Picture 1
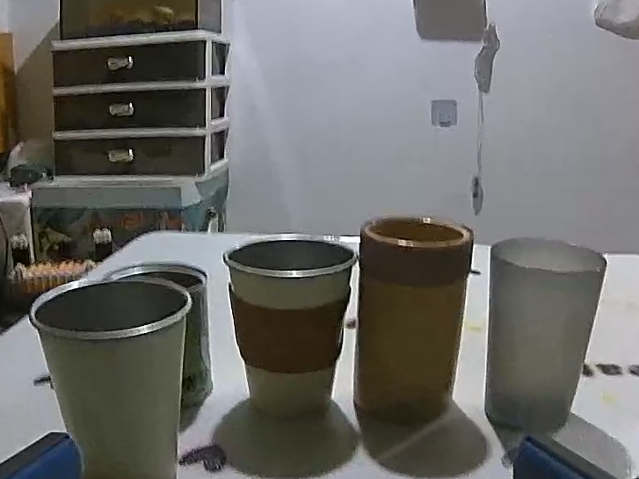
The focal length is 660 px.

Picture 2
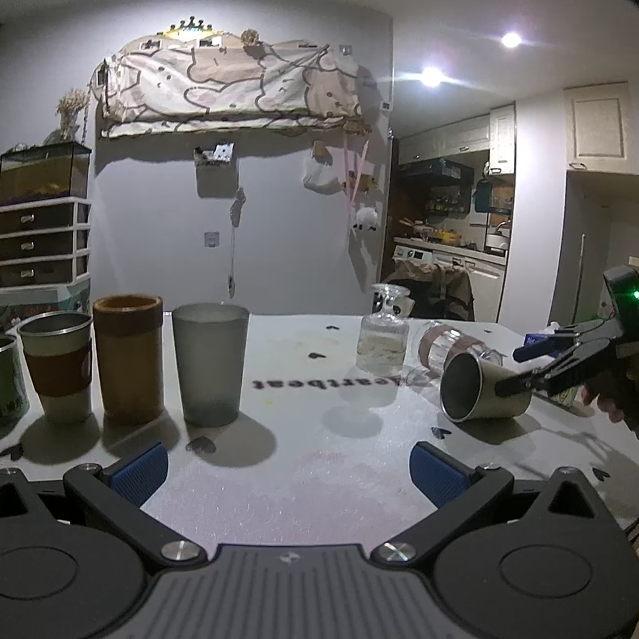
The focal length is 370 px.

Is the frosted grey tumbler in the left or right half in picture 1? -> Right.
